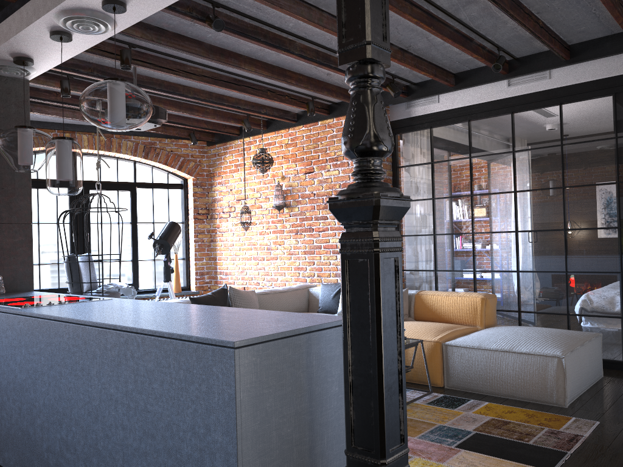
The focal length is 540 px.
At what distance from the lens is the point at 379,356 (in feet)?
5.29

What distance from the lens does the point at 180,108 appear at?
19.3 ft

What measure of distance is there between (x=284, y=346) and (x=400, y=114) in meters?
4.53

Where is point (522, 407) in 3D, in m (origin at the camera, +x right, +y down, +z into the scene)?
(1.40, 1.13, 3.58)

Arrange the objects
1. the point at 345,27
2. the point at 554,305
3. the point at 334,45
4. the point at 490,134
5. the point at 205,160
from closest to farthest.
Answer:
the point at 345,27, the point at 334,45, the point at 554,305, the point at 490,134, the point at 205,160

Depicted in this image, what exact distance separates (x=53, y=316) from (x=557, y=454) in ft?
8.39

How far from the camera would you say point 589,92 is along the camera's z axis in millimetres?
4623

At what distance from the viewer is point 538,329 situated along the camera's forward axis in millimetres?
4249

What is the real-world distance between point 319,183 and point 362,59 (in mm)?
4712

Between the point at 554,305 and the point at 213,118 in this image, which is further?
the point at 213,118

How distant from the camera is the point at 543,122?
4.89 m

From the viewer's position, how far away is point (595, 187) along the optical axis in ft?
15.1

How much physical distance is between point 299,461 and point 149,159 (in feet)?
20.1

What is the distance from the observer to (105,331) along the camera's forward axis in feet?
6.90

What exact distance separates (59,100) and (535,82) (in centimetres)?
458

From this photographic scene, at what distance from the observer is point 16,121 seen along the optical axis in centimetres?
395

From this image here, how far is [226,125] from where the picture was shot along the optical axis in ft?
23.1

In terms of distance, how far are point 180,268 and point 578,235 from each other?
4156 cm

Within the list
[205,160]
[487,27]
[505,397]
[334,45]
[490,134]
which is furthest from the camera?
[205,160]

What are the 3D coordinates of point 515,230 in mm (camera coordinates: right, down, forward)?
(1911, -59, 5065)

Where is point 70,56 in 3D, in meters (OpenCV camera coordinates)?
(-1.59, -1.19, 3.56)

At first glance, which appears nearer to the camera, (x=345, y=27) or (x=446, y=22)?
(x=345, y=27)
